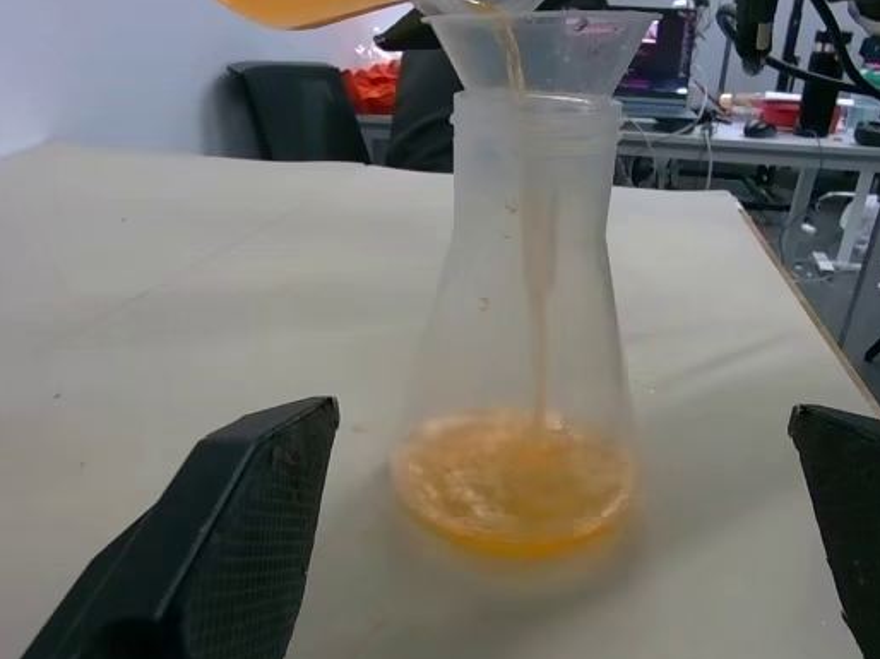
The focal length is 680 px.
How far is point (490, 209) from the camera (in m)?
0.17
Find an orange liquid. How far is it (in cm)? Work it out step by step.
Pixel: (505, 486)
Endpoints: (395, 475), (632, 490)
Size in the image = sqrt((632 - 395)^2 + (490 - 475)^2) = 237 px
Physical size ≈ 8.3 cm
Depth = focal length * physical size / size in the image = 680 * 8.3 / 237 = 23.8 cm
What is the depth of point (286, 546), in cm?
7.8
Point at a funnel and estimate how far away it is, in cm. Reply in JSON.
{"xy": [577, 53], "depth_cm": 15.3}
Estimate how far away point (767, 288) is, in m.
0.45
